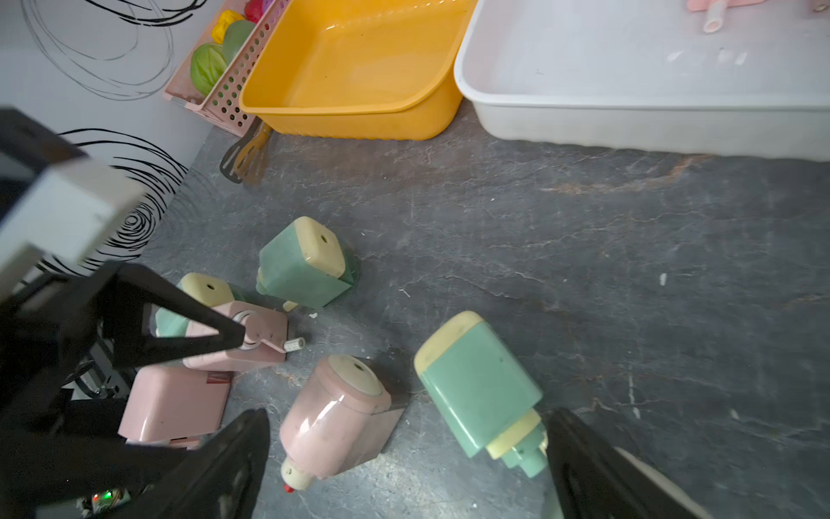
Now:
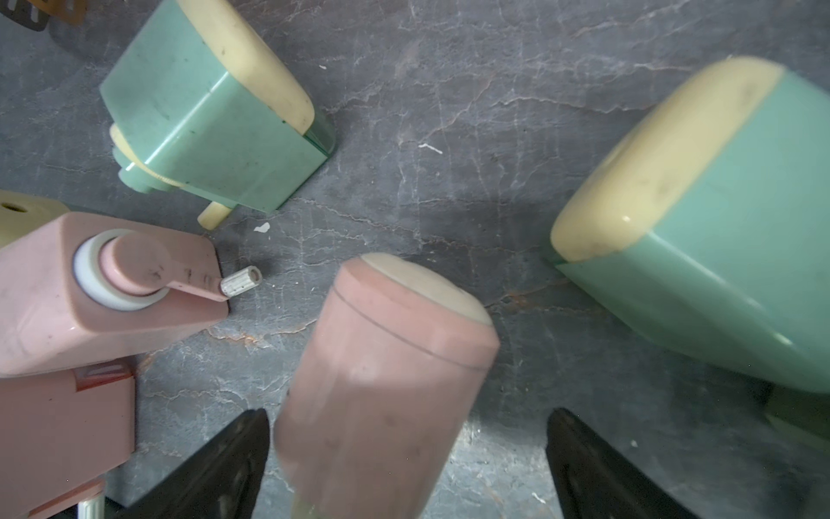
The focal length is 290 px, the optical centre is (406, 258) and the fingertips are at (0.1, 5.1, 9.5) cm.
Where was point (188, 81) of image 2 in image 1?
[290, 261]
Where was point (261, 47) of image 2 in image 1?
[323, 247]
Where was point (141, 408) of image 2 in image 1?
[228, 404]
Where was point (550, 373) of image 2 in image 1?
[438, 445]
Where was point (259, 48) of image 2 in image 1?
[321, 249]
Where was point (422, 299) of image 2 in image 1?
[348, 385]
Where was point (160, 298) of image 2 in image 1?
[256, 346]
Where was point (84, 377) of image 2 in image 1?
[210, 377]
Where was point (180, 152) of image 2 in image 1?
[280, 287]
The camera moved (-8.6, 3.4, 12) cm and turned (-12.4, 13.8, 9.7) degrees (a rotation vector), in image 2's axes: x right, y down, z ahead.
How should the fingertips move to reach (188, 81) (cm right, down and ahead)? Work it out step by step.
In image 1: (290, 261)
Lens distortion: small, but non-square pixels can throw off triangulation
Estimated depth ≈ 10.9 cm
Right of the camera ≈ -8.2 cm
Down from the camera ≈ -6.2 cm
From the fingertips = (right, down, depth) − fingertips = (-8.2, -6.2, 10.9) − (0.1, 5.1, 9.5) = (-8.3, -11.3, 1.4) cm
Would closing now pinch that exact spot? no
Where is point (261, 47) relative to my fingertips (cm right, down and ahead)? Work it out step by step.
In image 1: (323, 247)
Lens distortion: small, but non-square pixels can throw off triangulation
Estimated depth ≈ 11.6 cm
Right of the camera ≈ -5.8 cm
Down from the camera ≈ -7.9 cm
From the fingertips = (right, down, depth) − fingertips = (-5.8, -7.9, 11.6) − (0.1, 5.1, 9.5) = (-5.9, -13.0, 2.1) cm
Would closing now pinch that exact spot? no
